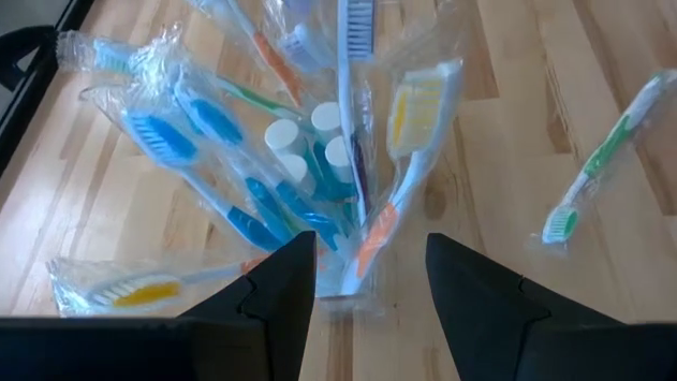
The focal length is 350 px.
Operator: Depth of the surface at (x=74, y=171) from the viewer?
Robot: That's 37.3 centimeters.
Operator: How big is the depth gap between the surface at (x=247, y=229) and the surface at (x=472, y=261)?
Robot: 9.8 centimeters farther.
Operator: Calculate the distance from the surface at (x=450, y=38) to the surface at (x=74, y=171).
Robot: Somewhere around 42.4 centimeters.
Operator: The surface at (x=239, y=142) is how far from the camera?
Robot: Looks like 14.1 centimeters.
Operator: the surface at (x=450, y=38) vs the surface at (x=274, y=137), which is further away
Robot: The surface at (x=450, y=38) is more distant.
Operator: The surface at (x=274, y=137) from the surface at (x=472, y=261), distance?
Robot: approx 16.5 centimeters
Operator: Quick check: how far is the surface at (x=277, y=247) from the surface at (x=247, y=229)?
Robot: Somewhere around 2.1 centimeters.
